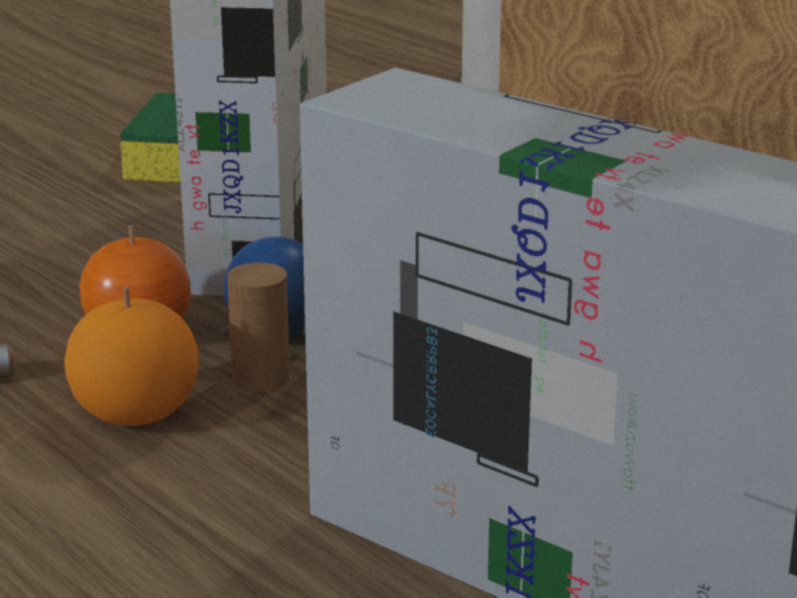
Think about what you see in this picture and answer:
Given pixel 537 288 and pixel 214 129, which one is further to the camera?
pixel 214 129

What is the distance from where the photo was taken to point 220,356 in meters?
0.897

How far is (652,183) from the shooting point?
58.8 centimetres

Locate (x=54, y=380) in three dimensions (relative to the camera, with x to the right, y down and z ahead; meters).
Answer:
(-0.181, 0.043, 0.872)

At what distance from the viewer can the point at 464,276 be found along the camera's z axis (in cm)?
64.6

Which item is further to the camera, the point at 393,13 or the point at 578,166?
the point at 393,13

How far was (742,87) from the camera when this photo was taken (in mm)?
697

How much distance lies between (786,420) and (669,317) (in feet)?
0.178

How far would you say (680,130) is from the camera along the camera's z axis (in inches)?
28.64

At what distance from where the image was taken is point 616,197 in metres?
0.589

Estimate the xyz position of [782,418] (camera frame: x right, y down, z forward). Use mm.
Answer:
(134, 41, 576)

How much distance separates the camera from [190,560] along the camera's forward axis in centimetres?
72.1

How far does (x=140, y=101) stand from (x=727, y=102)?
0.684 m

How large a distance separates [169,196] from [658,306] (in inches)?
22.71

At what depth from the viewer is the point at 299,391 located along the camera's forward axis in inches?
33.91

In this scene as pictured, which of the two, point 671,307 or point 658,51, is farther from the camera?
point 658,51

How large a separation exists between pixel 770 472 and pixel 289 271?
14.21 inches
